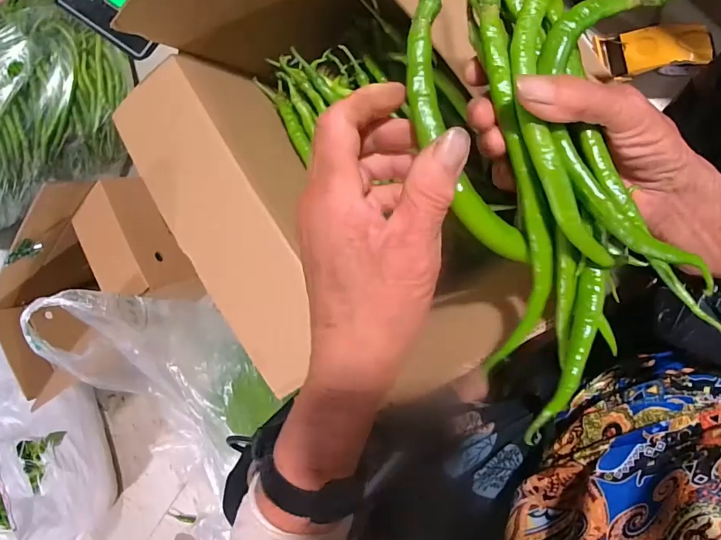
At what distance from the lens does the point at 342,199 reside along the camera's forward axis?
200mm

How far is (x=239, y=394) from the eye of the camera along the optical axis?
1.441 ft

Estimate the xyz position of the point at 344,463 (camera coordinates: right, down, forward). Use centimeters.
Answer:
(-1.0, 9.8, 22.8)

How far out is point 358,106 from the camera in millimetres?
213

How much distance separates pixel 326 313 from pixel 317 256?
0.081ft

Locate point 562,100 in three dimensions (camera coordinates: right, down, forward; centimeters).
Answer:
(8.5, -7.6, 18.4)

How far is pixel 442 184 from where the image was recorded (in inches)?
7.93

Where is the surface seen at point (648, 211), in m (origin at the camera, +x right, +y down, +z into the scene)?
(0.152, -0.035, 0.220)

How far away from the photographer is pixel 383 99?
0.732ft

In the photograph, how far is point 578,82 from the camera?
18.4cm

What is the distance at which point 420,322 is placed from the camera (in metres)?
0.20

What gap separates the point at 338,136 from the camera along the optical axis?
0.674ft

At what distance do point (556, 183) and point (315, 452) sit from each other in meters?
0.17

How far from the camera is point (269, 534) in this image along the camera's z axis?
22.9 cm
